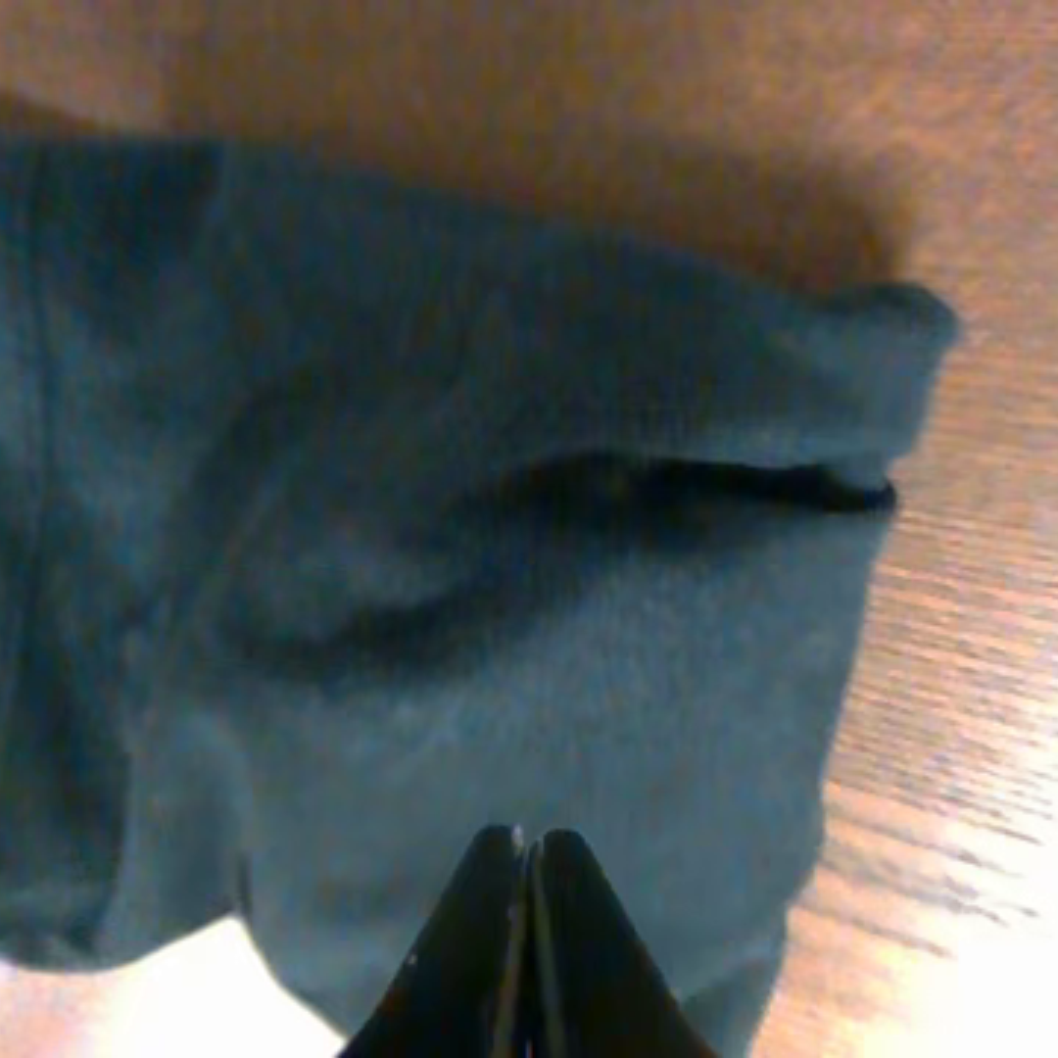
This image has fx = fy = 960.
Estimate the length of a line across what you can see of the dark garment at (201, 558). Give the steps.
Actual size ≈ 17.0 cm
Opposite edges: (124, 959), (280, 154)
Size in pixels = √((280 - 124)² + (959 - 154)²) = 820 px
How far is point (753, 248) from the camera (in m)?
0.154
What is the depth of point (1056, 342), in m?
0.140
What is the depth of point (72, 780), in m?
0.199
